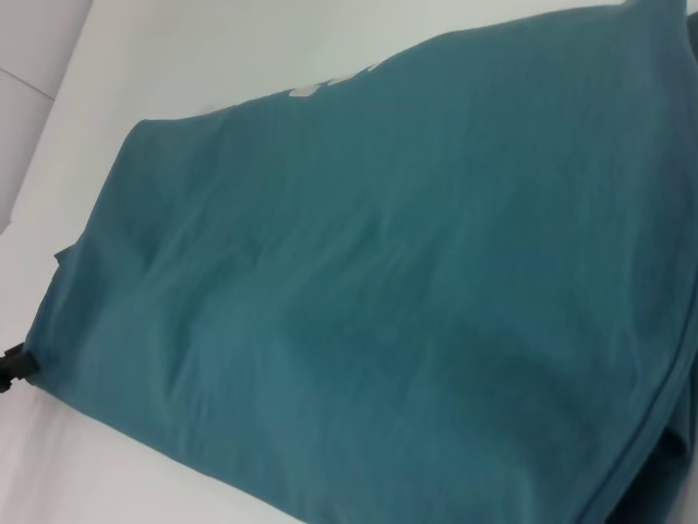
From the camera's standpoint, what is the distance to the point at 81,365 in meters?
0.48

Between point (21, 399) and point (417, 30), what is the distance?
0.47 meters

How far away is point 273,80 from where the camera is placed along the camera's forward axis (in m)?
0.49

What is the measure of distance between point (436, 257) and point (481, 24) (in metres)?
0.14

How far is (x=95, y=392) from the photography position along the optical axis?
0.46 m

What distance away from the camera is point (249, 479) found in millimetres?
325

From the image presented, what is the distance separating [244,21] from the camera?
0.58 m

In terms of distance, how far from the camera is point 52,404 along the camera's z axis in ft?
1.74

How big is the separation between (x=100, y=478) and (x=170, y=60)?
42.4 centimetres

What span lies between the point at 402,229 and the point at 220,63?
0.33 m

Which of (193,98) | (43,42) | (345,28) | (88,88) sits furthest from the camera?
(43,42)

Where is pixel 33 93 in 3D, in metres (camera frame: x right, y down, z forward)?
(-0.468, -0.250, 0.970)

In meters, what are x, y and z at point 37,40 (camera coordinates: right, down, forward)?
(-0.468, -0.330, 0.983)

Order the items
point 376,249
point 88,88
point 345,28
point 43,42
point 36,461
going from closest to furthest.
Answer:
1. point 376,249
2. point 345,28
3. point 36,461
4. point 88,88
5. point 43,42

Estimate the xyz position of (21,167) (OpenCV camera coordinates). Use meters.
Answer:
(-0.472, -0.138, 0.944)

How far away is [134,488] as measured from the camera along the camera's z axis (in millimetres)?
396

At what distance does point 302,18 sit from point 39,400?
14.78 inches

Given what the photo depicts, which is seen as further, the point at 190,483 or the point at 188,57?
the point at 188,57

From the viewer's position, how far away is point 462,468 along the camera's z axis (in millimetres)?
241

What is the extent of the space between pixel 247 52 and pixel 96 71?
0.42 m

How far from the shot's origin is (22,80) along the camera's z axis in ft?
3.16

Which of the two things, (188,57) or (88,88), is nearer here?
(188,57)

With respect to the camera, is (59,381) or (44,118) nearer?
(59,381)
